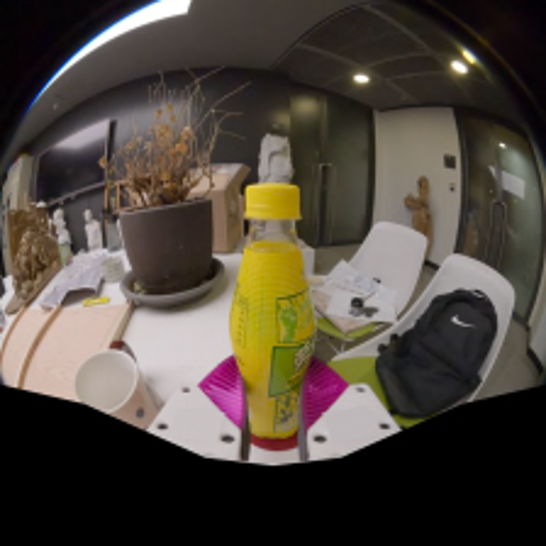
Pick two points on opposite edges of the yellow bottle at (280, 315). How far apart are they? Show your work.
True span ~ 4.3 cm
Endpoints: (232, 315), (313, 315)
Span in the image = 313 - 232 = 81 px
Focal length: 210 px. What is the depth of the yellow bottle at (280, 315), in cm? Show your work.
Distance = focal length * true span / span in the image = 210 * 4.3 / 81 = 11.1 cm
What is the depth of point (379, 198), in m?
3.42
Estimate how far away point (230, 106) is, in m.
1.99
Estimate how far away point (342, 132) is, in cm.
275.2
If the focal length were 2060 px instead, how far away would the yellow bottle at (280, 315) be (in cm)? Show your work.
Distance = focal length * true span / span in the image = 2060 * 4.3 / 81 = 109.4 cm
